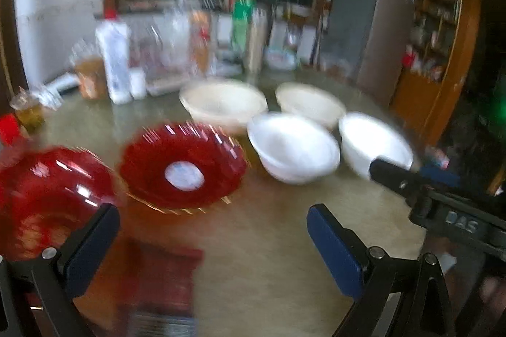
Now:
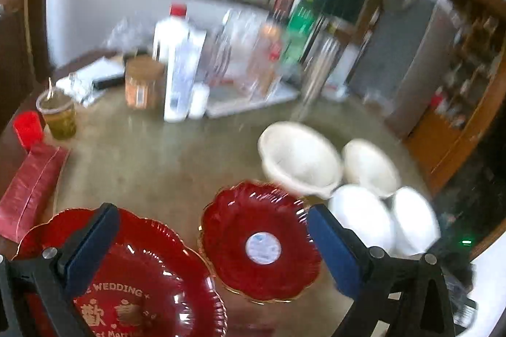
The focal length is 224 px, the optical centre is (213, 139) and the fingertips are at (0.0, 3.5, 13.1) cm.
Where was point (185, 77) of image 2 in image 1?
[118, 61]
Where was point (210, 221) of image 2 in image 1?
[128, 157]
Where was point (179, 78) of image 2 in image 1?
[113, 63]
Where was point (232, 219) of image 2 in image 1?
[151, 153]
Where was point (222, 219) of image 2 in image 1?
[140, 154]
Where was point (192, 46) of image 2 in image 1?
[118, 35]
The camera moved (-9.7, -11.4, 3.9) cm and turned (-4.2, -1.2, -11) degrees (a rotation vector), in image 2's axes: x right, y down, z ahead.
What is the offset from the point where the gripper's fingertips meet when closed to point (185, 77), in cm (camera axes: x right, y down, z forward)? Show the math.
Same point in image 1: (118, 61)
Lens distortion: too large to triangulate
Estimated depth: about 34.1 cm
Right of the camera: about -4.4 cm
Down from the camera: about -9.8 cm
Offset = (right, down, depth) - fingertips = (-4.4, -9.8, 34.1) - (0.0, 3.5, 13.1) = (-4.4, -13.3, 21.0) cm
Is that point where the fingertips would close? no
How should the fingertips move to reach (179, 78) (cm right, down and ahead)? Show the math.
Same point in image 1: (113, 63)
Lens distortion: too large to triangulate
Estimated depth: about 33.9 cm
Right of the camera: about -5.4 cm
Down from the camera: about -9.5 cm
Offset = (right, down, depth) - fingertips = (-5.4, -9.5, 33.9) - (0.0, 3.5, 13.1) = (-5.4, -13.0, 20.8) cm
Is that point where the fingertips would close? no
